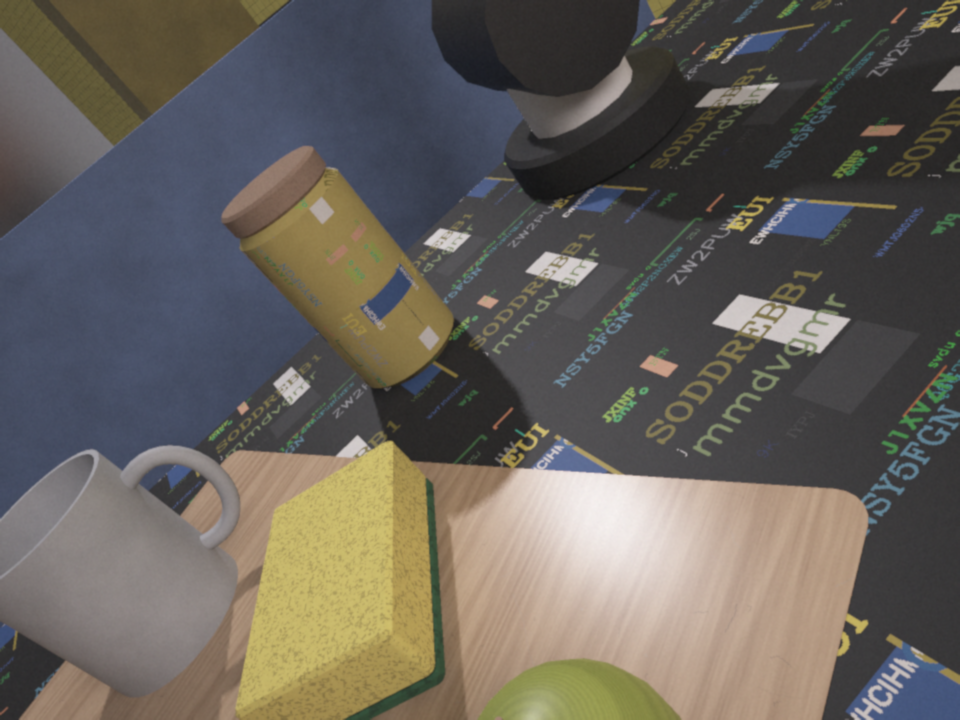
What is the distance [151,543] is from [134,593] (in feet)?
0.08

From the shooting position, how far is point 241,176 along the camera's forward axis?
76.8 cm

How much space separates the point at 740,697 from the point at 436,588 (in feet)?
0.45

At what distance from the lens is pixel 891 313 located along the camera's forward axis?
0.29 metres

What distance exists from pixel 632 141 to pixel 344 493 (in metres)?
0.30

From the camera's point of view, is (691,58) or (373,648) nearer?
(373,648)

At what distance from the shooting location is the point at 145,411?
780 millimetres

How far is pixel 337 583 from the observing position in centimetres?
30.4

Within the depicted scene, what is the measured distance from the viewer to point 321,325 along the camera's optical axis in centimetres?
45.0

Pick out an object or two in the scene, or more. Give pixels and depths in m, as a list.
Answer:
- sponge (348,597): 0.294 m

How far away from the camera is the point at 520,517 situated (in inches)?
12.81

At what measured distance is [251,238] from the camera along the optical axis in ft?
1.38

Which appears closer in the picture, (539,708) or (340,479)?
(539,708)

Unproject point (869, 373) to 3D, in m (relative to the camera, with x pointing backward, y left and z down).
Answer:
(-0.273, -0.141, 0.005)

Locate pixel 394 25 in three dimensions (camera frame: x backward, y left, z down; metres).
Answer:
(-0.801, 0.091, -0.355)

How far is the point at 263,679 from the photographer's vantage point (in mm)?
288

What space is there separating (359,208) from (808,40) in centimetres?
31.3

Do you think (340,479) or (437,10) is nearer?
(340,479)
